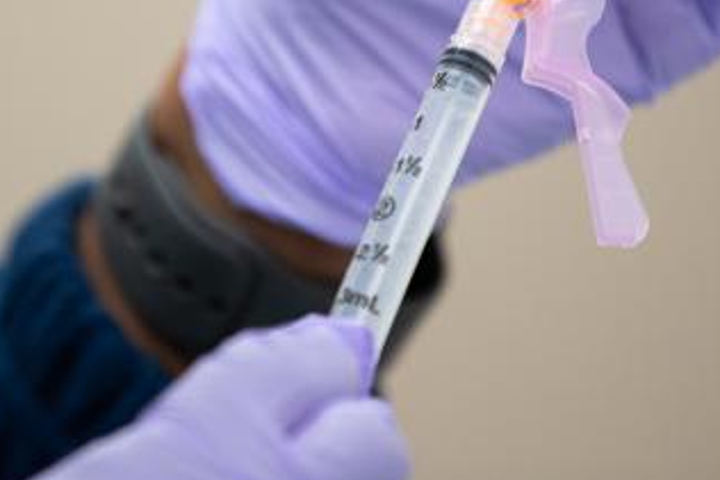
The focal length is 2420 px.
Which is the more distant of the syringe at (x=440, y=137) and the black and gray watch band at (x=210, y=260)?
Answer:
The black and gray watch band.
